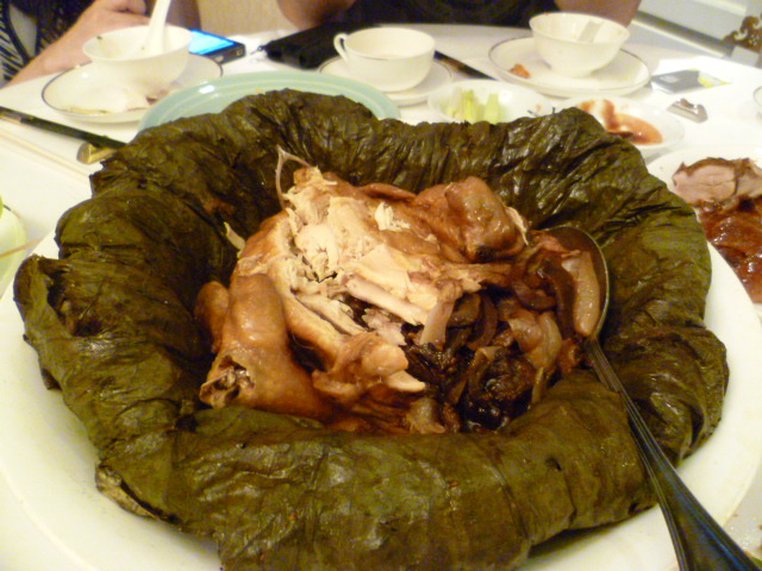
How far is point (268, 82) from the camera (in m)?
0.54
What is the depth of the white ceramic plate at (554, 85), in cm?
71.6
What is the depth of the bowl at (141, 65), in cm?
63.9
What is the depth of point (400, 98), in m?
0.67
